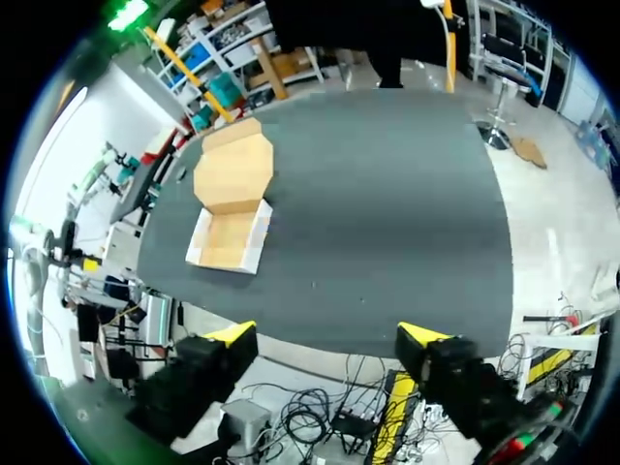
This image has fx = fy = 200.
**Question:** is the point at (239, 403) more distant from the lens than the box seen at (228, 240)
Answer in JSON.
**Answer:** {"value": true}

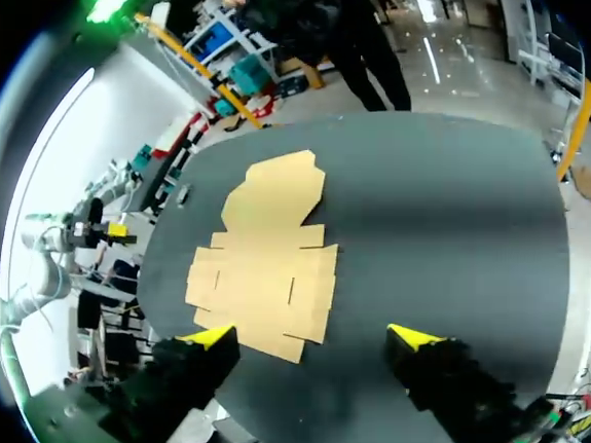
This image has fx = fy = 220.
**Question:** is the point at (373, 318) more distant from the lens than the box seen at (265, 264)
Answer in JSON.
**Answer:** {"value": false}

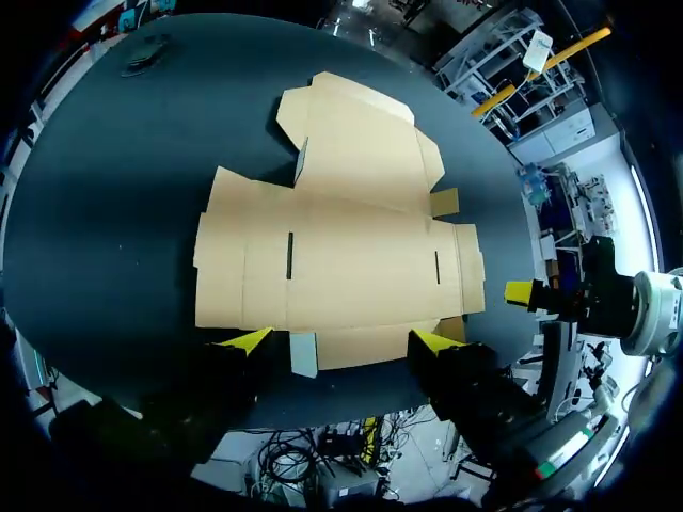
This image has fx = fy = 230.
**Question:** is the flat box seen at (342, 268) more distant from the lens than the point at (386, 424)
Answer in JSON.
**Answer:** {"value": false}

